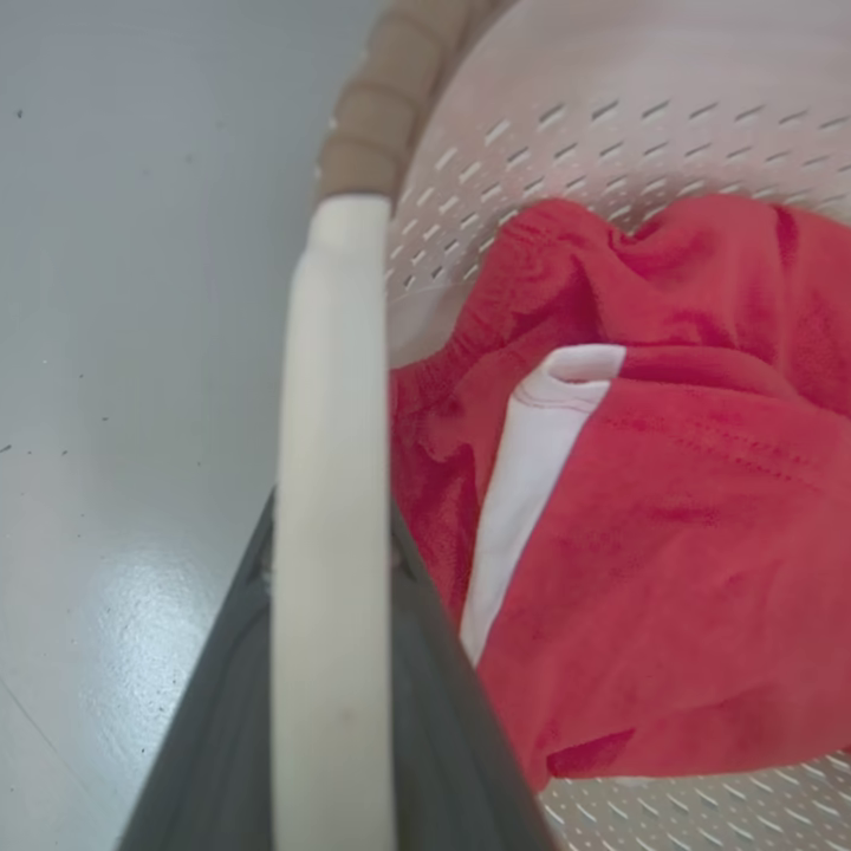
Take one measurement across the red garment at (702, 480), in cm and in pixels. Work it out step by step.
Actual size ≈ 16.0 cm
Edges: (683, 201), (723, 771)
Size in the image = √((723 - 683)² + (771 - 201)²) = 571 px
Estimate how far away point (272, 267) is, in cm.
22.1
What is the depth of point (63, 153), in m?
0.216
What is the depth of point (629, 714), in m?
0.145
